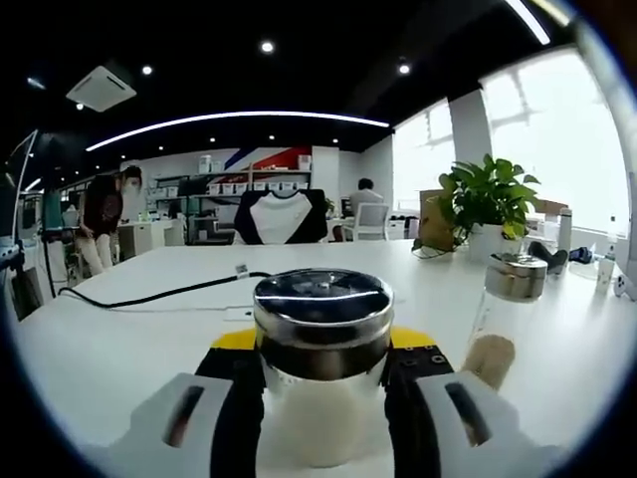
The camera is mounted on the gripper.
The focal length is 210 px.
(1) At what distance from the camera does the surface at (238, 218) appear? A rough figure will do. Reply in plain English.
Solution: It's roughly 3 ft from the lens.
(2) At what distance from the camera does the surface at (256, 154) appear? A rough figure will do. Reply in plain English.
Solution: It's roughly 15 ft from the lens.
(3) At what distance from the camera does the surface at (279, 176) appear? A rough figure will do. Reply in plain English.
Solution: It's roughly 15 ft from the lens.
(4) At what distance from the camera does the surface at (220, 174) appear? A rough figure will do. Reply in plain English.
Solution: It's roughly 14 ft from the lens.
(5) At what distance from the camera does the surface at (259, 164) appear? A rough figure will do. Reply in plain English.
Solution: It's roughly 15 ft from the lens.
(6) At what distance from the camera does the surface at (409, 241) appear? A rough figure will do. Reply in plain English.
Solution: It's roughly 3 ft from the lens.
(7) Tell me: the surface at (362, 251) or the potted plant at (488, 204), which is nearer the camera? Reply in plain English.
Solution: It looks like the potted plant at (488, 204) is nearer.
